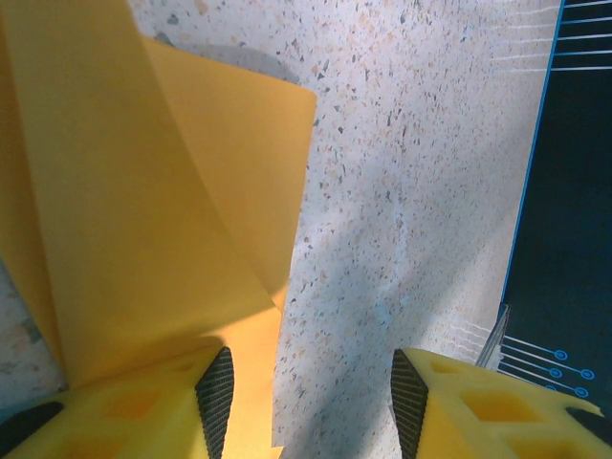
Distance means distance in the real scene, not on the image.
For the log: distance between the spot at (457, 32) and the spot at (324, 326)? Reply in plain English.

The vector from the spot at (457, 32) to the spot at (324, 326) has a length of 15.8 centimetres.

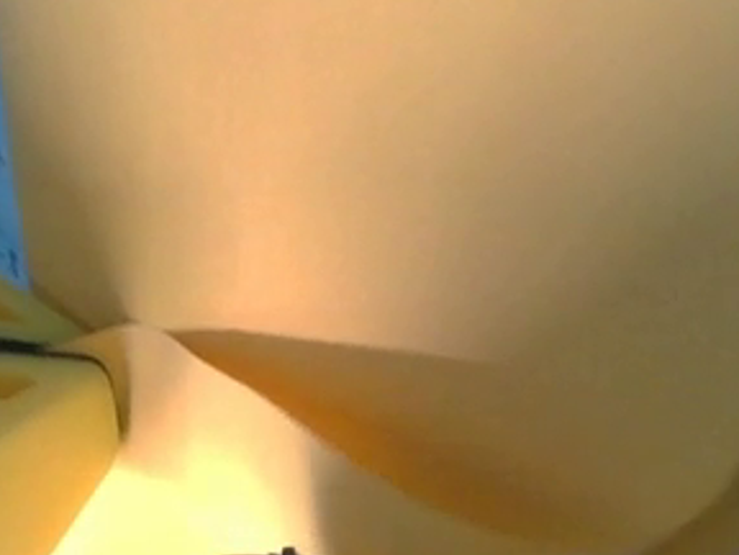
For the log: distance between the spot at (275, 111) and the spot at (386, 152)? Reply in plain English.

The vector from the spot at (275, 111) to the spot at (386, 152) has a length of 1.4 centimetres.

